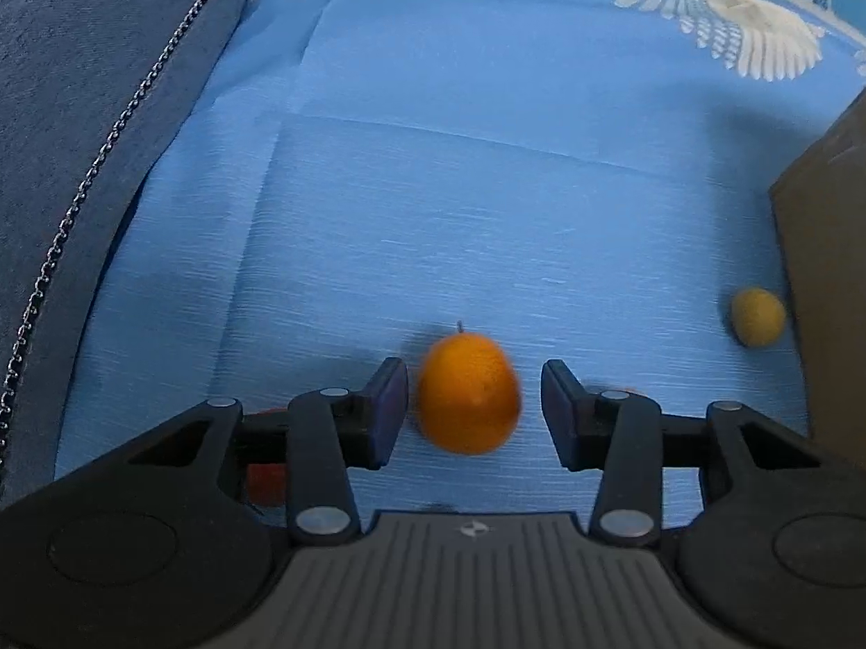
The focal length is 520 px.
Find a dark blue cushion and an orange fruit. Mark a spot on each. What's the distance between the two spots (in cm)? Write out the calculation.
Dark blue cushion: pixel (77, 94), depth ≈ 14.4 cm
Orange fruit: pixel (469, 392), depth ≈ 15.5 cm
Offset in the image plane ≈ 17.9 cm
Depth offset = 15.5 − 14.4 = 1.1 cm
Distance = √(offset in the image plane² + depth offset²) = √(17.9² + 1.1²) = 17.9 cm
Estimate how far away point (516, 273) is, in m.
0.216
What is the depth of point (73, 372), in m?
0.160
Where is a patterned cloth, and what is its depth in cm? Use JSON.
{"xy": [492, 171], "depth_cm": 23.8}
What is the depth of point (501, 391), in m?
0.158
